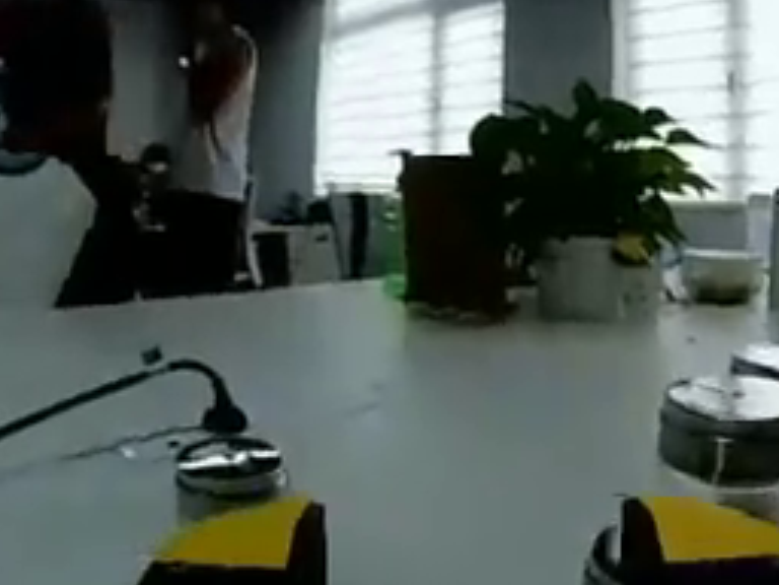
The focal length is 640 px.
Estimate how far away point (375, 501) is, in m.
0.37
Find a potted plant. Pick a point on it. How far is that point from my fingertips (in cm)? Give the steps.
Where the fingertips would meet: pixel (469, 470), depth ≈ 12.4 cm
Potted plant: pixel (591, 175), depth ≈ 98.0 cm
Ahead = object depth - fingertip depth = 98.0 - 12.4 = 85.6 cm
Right of the fingertips ≈ 17.3 cm
Down from the fingertips ≈ -12.4 cm
Total distance = √(ahead² + right² + down²) = √(85.6² + 17.3² + (-12.4)²) = 88.2 cm
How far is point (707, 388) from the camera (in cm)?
22.1
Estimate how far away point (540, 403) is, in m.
0.58
